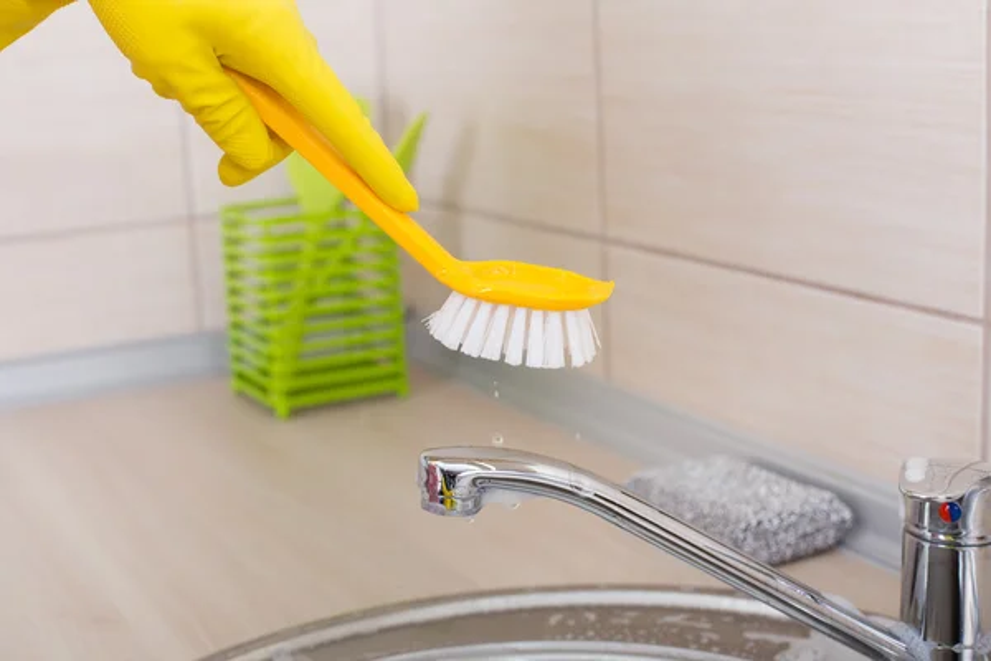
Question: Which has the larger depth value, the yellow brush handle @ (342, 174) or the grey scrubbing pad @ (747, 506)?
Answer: The grey scrubbing pad

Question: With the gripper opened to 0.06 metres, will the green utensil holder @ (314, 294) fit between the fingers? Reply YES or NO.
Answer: NO

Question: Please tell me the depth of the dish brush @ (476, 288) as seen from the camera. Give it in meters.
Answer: Approximately 1.00 metres

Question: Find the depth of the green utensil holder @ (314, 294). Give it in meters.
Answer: Approximately 1.58 metres

